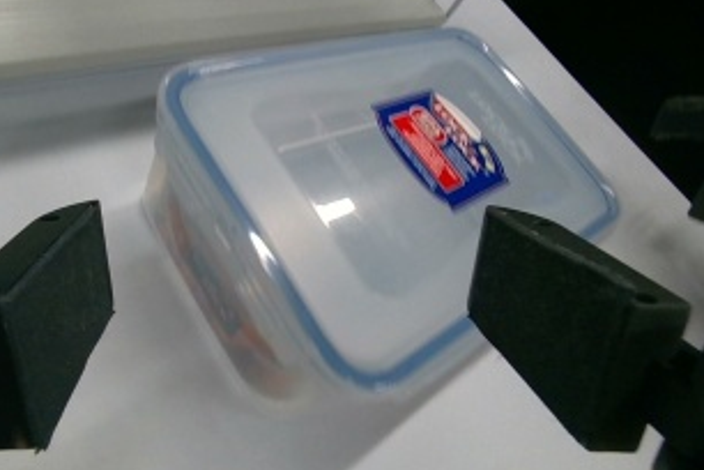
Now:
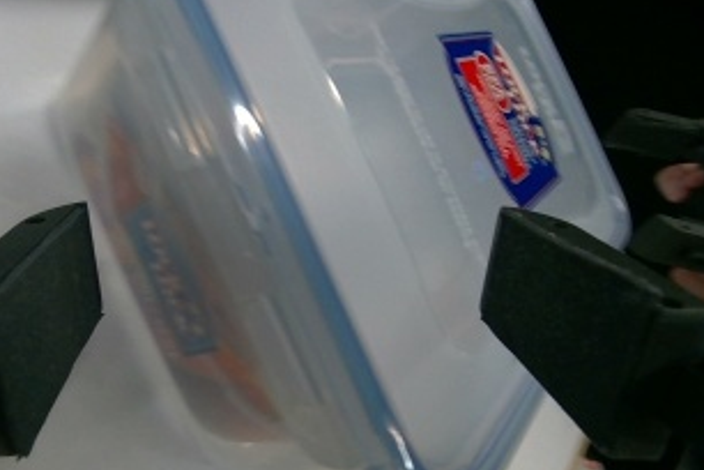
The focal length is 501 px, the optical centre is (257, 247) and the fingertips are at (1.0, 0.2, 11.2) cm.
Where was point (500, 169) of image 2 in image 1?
[431, 185]
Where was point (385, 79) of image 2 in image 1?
[323, 148]
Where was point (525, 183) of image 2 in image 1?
[461, 190]
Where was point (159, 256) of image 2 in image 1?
[204, 274]
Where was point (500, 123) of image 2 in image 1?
[434, 153]
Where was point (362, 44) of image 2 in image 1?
[305, 131]
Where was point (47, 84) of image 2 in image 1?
[139, 186]
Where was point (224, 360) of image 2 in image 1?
[246, 330]
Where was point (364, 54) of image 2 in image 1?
[306, 136]
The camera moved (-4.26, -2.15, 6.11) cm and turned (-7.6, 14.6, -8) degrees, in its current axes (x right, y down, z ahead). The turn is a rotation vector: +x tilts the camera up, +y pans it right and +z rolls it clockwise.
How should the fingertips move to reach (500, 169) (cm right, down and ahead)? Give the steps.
Match in image 1: (431, 185)
Lens distortion: small
Without the rotation = (431, 185) rotated by (7.6, -14.6, 8) degrees = (310, 137)
Shift in x = 310 − 500 = -190 px
Pixels from centre = 310 − 257 = 53 px
Depth = (focal length × move right − pixels from centre × move ahead) ÷ shift = (501 × (-4.26) − 53 × 6.11) ÷ (-190) = (-2134.26 − 323.83) ÷ (-190) = -2458.09 ÷ (-190) = 12.9 cm
Right of the camera = (x − centre x) × depth ÷ focal length = (500 − 257) × 12.9 ÷ 501 = 6.3 cm
Down from the camera = (y − centre y) × depth ÷ focal length = (169 − 247) × 12.9 ÷ 501 = -2.0 cm
Offset = (right, down, depth) − fingertips = (6.3, -2.0, 12.9) − (1.0, 0.2, 11.2) = (5.3, -2.2, 1.7) cm
If I closed now, would that point be between the fingertips? no
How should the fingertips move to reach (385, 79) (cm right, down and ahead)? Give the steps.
Match in image 1: (323, 148)
Lens distortion: small
Without the rotation = (323, 148) rotated by (7.6, -14.6, 8) degrees = (213, 79)
Shift in x = 213 − 385 = -172 px
Pixels from centre = 213 − 257 = -44 px
Depth = (focal length × move right − pixels from centre × move ahead) ÷ shift = (501 × (-4.26) − (-44) × 6.11) ÷ (-172) = (-2134.26 − (-268.84)) ÷ (-172) = -1865.42 ÷ (-172) = 10.8 cm
Right of the camera = (x − centre x) × depth ÷ focal length = (385 − 257) × 10.8 ÷ 501 = 2.8 cm
Down from the camera = (y − centre y) × depth ÷ focal length = (79 − 247) × 10.8 ÷ 501 = -3.6 cm
Offset = (right, down, depth) − fingertips = (2.8, -3.6, 10.8) − (1.0, 0.2, 11.2) = (1.8, -3.8, -0.4) cm
If I closed now, would that point be between the fingertips? no
